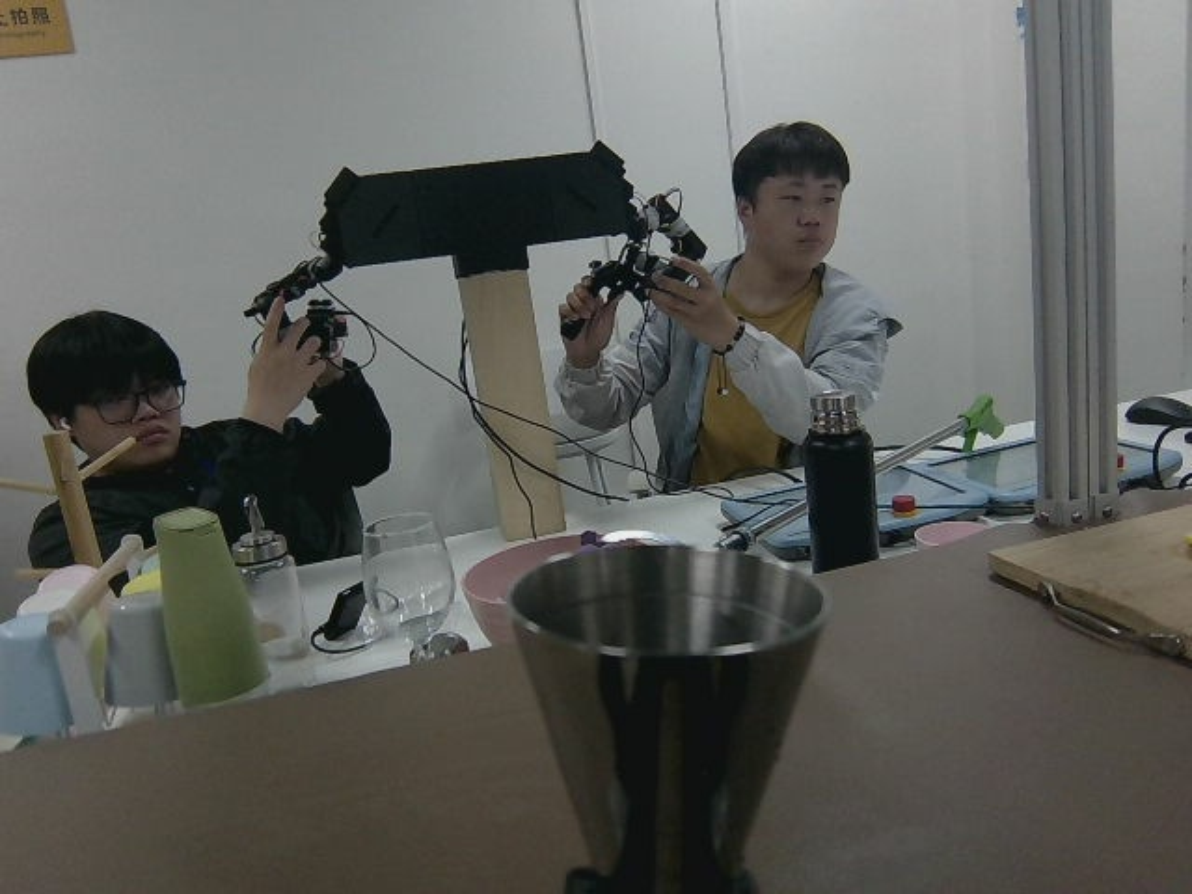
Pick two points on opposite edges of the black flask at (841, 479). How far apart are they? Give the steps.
True span ≈ 6.6 cm
Edges: (807, 482), (874, 477)
Span in the image = √((874 - 807)² + (482 - 477)²) = 67 px
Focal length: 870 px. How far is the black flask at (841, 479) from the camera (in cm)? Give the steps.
Distance = focal length · true span / span in the image = 870 · 6.6 / 67 = 85.7 cm
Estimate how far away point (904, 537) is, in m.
1.059
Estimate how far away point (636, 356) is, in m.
1.706
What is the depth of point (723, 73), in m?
2.598
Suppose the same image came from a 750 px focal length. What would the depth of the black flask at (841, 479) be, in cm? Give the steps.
Distance = focal length · true span / span in the image = 750 · 6.6 / 67 = 73.9 cm
